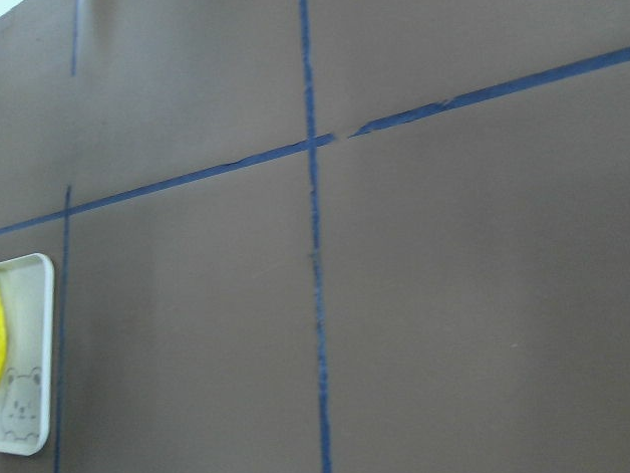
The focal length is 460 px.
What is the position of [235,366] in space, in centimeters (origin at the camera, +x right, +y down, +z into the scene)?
(-8.0, 13.0, 46.8)

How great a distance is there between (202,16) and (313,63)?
0.186 m

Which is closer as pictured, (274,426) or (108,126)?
(274,426)

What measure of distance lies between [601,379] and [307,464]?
0.249 m

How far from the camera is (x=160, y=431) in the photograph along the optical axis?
1.673 feet

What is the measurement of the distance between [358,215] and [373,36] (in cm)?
16.9

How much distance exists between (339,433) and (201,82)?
0.408m

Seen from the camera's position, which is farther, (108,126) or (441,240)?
(108,126)

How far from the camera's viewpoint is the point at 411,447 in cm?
36.8

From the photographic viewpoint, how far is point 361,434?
391 millimetres

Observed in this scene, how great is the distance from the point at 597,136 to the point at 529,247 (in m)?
0.091

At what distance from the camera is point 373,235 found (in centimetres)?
40.7

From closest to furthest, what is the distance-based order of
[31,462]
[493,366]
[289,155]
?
[493,366], [289,155], [31,462]

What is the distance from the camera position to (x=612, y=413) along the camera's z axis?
304mm

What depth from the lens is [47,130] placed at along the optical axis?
2.314ft

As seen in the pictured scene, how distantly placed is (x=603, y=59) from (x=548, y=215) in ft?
0.388

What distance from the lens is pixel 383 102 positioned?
16.48 inches

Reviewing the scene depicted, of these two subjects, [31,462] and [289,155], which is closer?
[289,155]

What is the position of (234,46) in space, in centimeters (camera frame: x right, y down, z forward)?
(-9.1, -21.4, 52.3)

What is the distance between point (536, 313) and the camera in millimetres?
335

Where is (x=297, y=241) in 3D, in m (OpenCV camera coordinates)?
(-0.017, 0.005, 0.448)

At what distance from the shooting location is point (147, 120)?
23.03 inches

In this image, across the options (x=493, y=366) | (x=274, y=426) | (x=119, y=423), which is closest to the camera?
(x=493, y=366)
